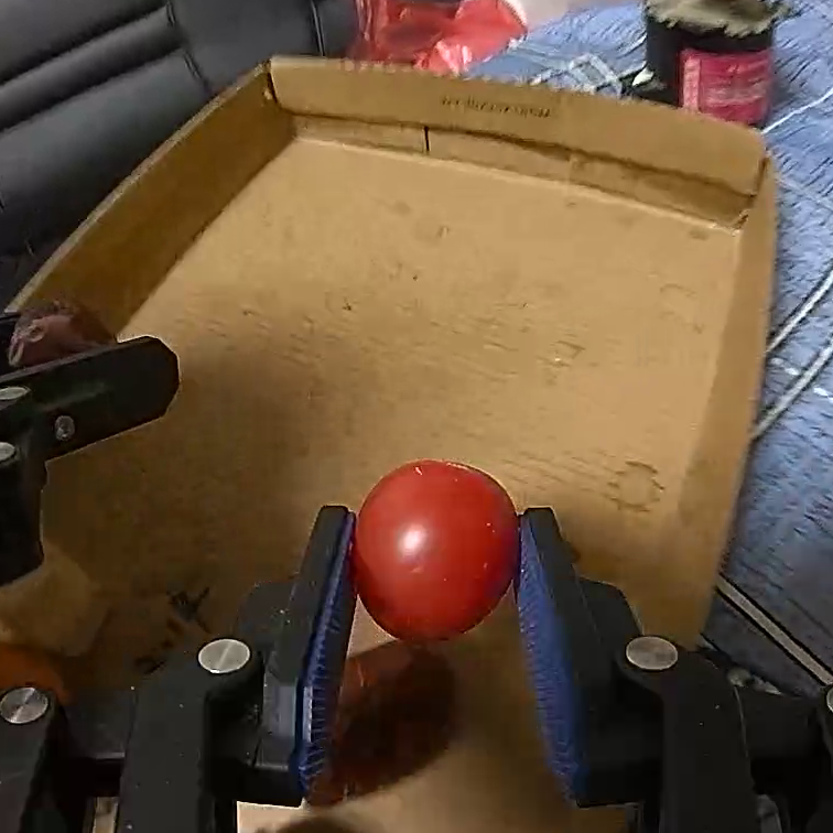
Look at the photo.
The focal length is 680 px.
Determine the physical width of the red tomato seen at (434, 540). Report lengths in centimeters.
2.8 centimeters

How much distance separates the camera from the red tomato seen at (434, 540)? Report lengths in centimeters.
10.6 centimeters

